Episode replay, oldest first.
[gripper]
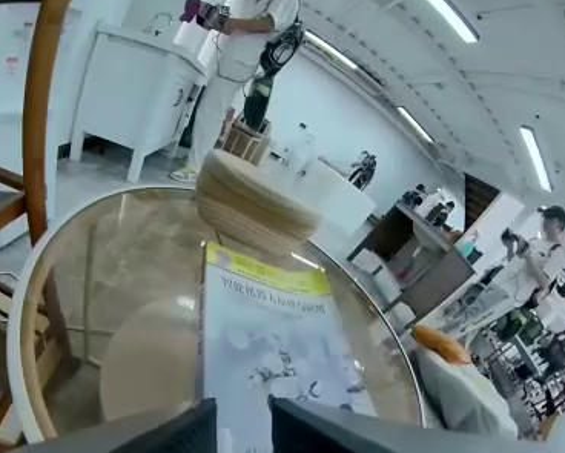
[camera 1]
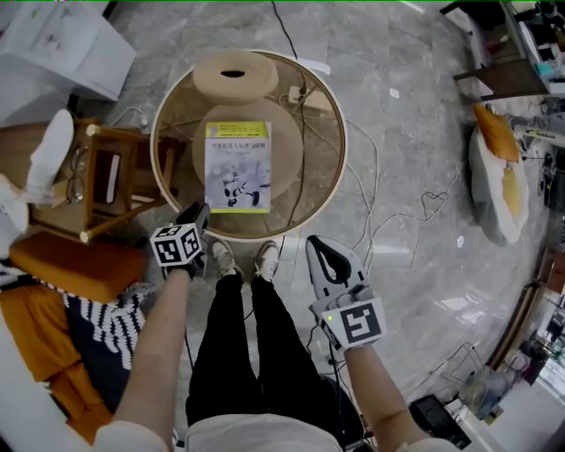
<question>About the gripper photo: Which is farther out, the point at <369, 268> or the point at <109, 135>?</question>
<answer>the point at <369, 268></answer>
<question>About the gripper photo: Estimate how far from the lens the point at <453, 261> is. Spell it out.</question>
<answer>five feet</answer>
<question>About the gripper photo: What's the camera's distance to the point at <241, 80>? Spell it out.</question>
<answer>five feet</answer>
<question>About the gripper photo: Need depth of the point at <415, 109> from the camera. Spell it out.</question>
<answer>sixteen feet</answer>
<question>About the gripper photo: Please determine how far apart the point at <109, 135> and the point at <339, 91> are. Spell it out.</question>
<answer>eighteen feet</answer>
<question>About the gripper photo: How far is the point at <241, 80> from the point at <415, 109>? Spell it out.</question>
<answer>seventeen feet</answer>
